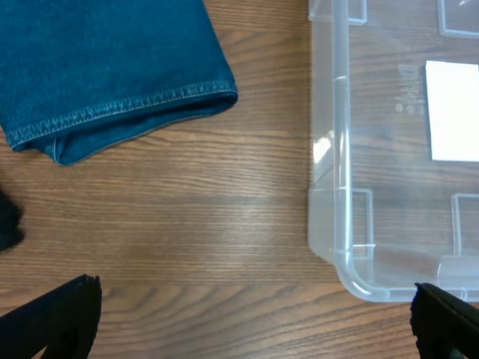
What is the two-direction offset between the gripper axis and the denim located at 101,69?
Left: 13.9 cm, up: 3.4 cm.
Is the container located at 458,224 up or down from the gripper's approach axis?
Down.
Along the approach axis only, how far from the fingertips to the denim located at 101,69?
Approximately 23.4 cm.
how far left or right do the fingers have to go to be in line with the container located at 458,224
Right: 23.4 cm.
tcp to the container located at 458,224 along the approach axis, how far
Approximately 24.0 cm.
